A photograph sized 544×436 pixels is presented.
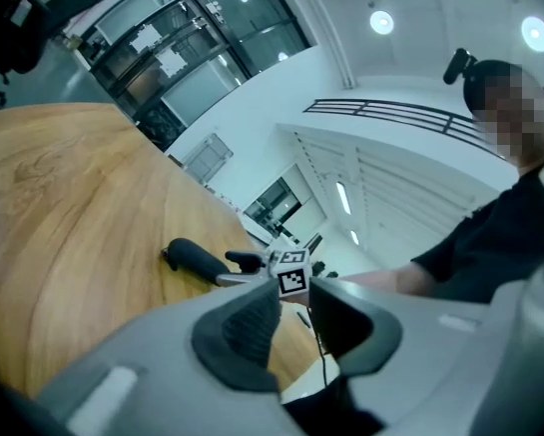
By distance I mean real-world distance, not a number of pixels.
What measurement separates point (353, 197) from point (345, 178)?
0.518m

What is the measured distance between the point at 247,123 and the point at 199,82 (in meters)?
1.319

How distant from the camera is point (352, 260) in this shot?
4.556 metres

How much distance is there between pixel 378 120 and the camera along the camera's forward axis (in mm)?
1374

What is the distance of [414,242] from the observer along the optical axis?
213.0 centimetres

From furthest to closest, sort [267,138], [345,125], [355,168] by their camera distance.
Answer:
[267,138], [355,168], [345,125]

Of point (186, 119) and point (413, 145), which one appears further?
point (186, 119)

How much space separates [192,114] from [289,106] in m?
2.072

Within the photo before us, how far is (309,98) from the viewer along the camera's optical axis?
109.06 inches

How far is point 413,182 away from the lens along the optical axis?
1.402m

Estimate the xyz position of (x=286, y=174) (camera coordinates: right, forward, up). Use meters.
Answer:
(0.405, 4.013, 1.203)

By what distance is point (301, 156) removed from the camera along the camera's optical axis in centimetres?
356.9

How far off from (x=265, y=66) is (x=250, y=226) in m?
3.803

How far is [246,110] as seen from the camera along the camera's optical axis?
100.56 inches

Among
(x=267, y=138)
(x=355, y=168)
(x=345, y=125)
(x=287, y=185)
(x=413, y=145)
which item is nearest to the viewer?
(x=413, y=145)

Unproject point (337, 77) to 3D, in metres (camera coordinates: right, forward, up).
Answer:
(1.571, 2.603, 3.506)

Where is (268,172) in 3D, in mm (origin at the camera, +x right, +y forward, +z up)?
(-105, 3472, 1082)

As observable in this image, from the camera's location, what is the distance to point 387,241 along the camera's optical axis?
300.7 cm

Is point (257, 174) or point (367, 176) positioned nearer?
point (367, 176)

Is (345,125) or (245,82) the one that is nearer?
(345,125)

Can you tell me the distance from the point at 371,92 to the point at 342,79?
108.8 cm

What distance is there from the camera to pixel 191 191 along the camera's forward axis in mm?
686

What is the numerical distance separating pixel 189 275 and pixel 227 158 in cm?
302.5
